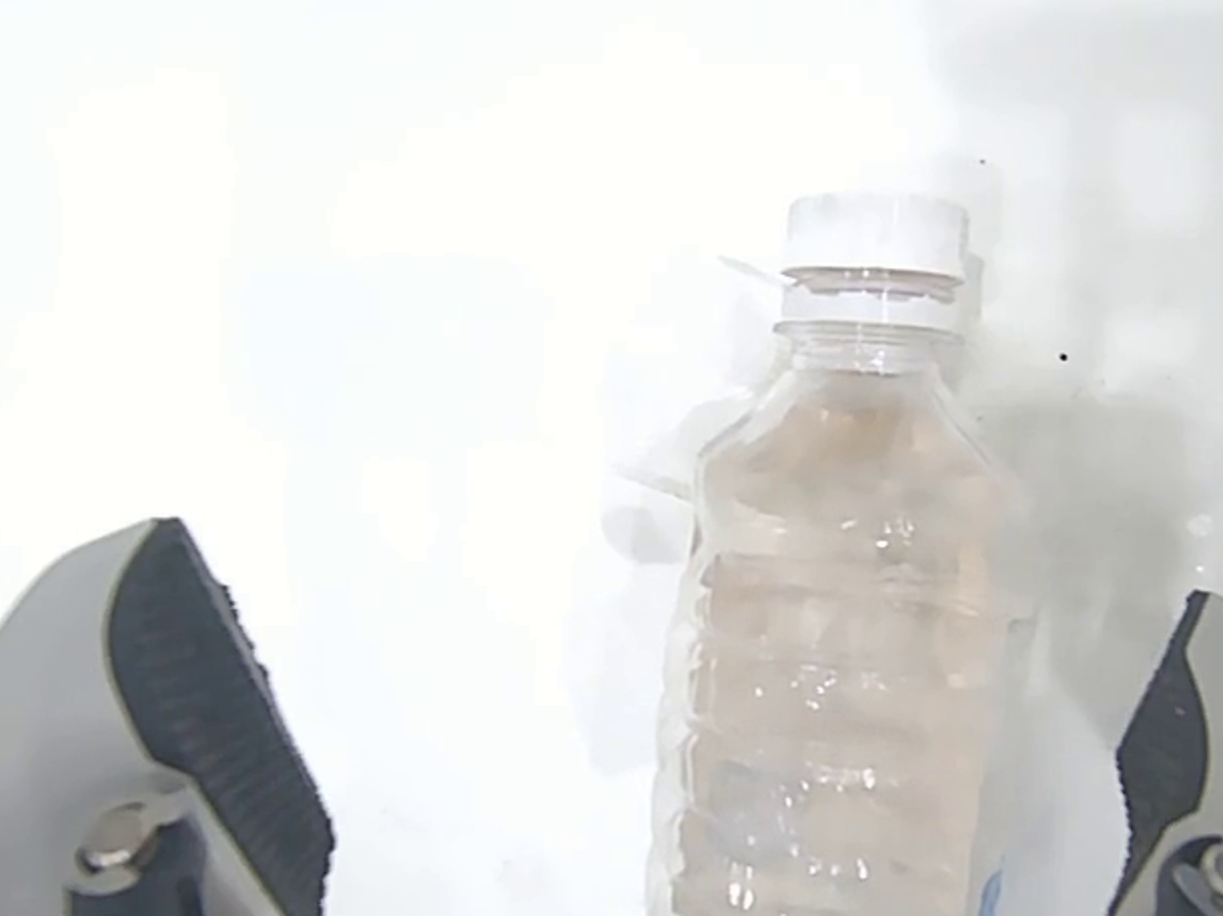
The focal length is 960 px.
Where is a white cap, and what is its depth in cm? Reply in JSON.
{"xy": [835, 233], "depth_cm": 15.1}
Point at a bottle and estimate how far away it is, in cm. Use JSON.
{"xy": [853, 608], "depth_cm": 15.2}
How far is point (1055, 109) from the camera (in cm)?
17.8
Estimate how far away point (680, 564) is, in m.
0.207
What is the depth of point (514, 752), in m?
0.224
